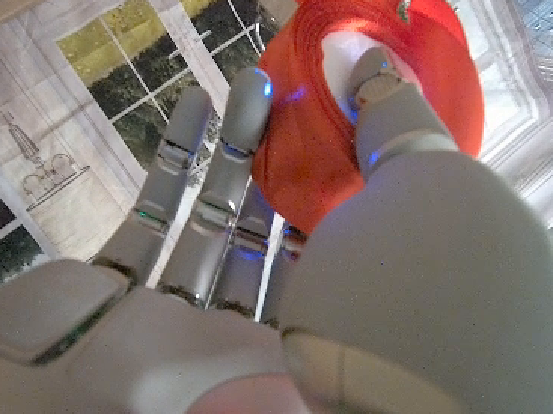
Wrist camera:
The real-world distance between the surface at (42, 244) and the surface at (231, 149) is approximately 527mm.
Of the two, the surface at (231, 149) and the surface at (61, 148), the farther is the surface at (61, 148).
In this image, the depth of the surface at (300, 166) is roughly 115mm.
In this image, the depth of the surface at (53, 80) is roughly 501mm.
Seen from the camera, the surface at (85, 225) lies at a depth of 521mm.
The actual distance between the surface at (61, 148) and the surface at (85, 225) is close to 114mm.
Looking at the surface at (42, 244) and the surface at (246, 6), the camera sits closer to the surface at (42, 244).
